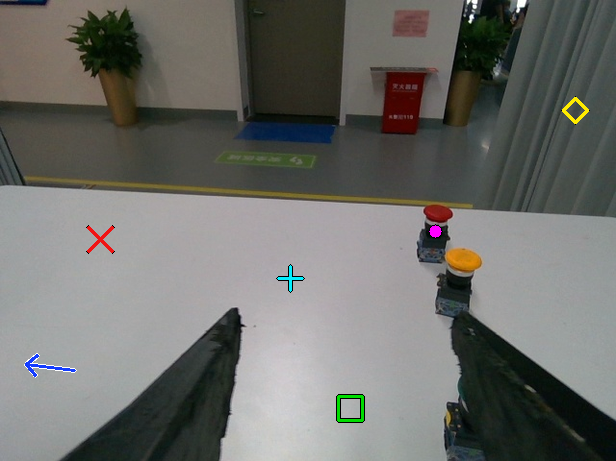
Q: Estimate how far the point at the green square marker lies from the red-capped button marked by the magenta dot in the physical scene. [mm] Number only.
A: 263
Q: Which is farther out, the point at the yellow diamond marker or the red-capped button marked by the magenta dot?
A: point at the yellow diamond marker
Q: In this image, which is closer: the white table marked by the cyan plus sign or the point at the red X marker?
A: white table marked by the cyan plus sign
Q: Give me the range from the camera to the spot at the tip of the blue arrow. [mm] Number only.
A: 370
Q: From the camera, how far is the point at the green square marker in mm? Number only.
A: 333
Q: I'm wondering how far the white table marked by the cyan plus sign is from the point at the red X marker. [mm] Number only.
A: 301
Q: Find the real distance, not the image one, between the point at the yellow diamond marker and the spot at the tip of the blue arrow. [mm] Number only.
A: 1217
